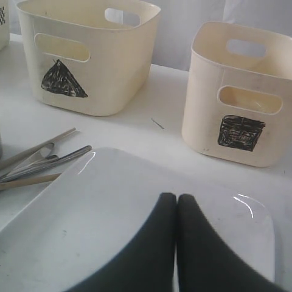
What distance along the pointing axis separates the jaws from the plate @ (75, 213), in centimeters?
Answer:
18.5
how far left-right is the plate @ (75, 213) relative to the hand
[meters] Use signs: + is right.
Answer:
-0.111
